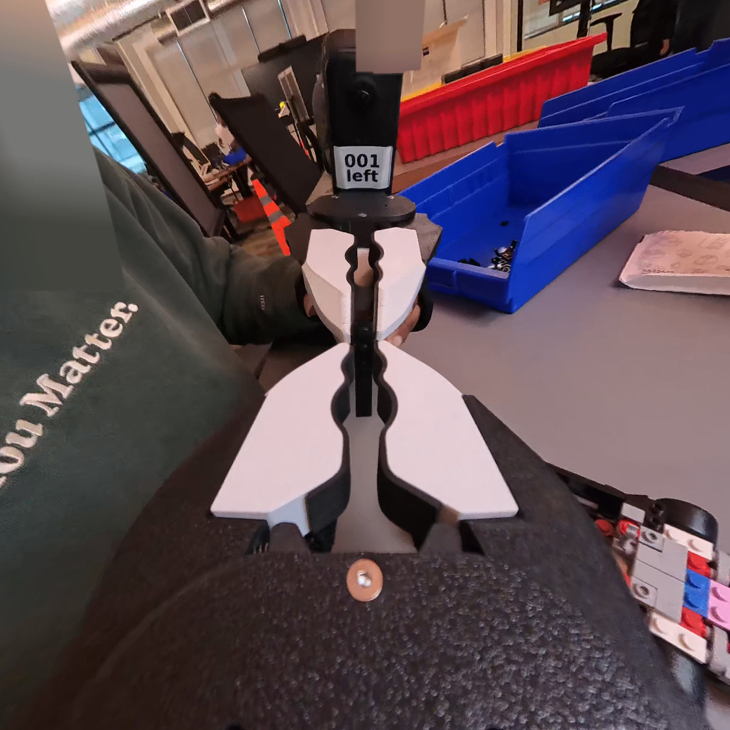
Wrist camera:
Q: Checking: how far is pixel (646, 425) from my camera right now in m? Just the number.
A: 0.203
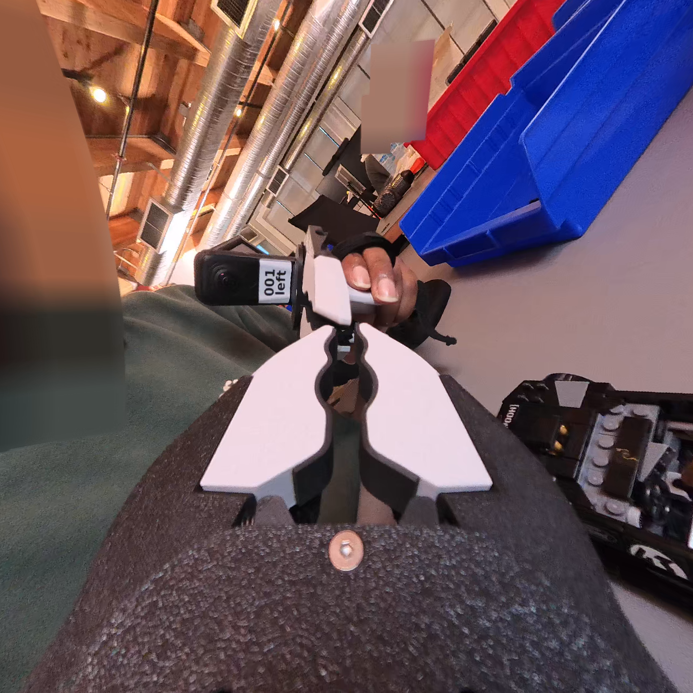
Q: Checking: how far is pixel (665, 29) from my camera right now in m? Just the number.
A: 0.232
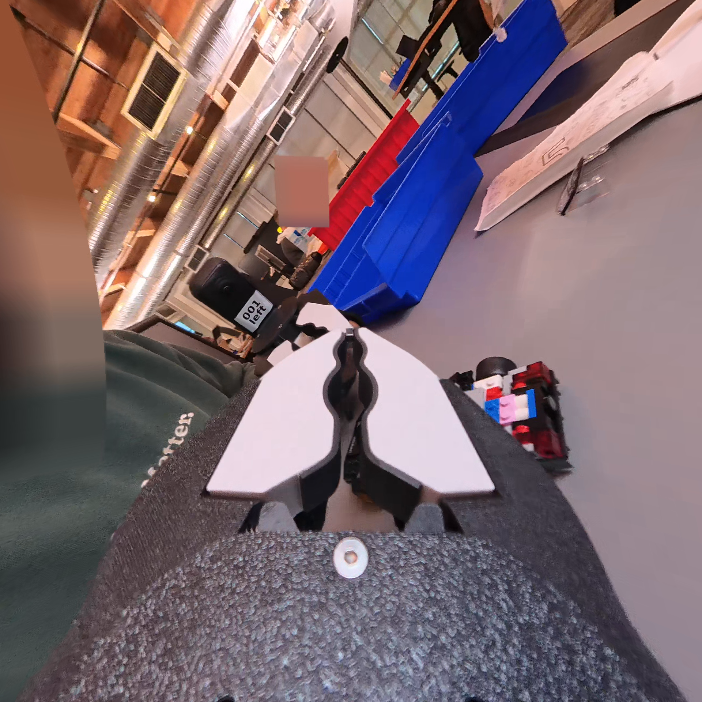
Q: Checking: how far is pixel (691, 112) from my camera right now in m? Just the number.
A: 0.202
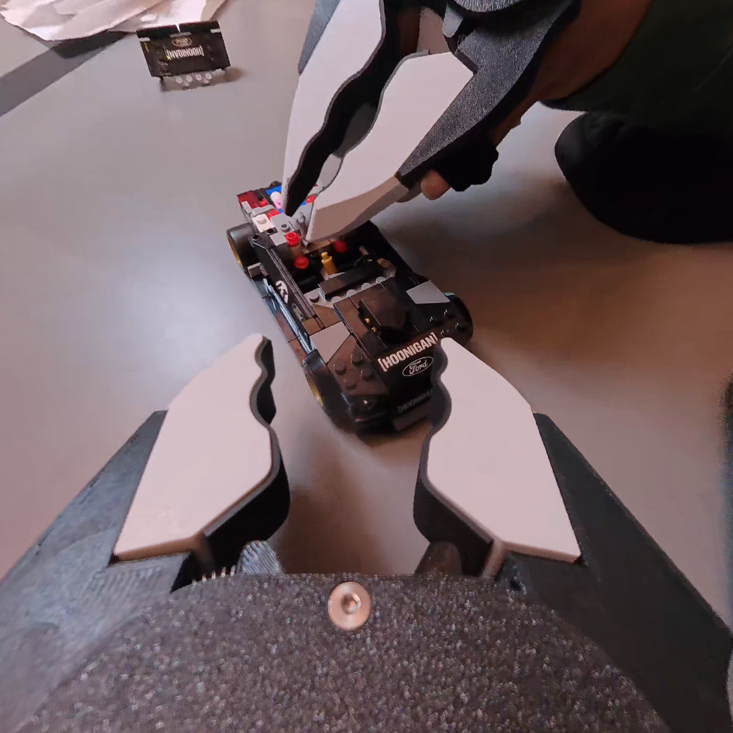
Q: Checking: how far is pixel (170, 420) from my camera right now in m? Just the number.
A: 0.084
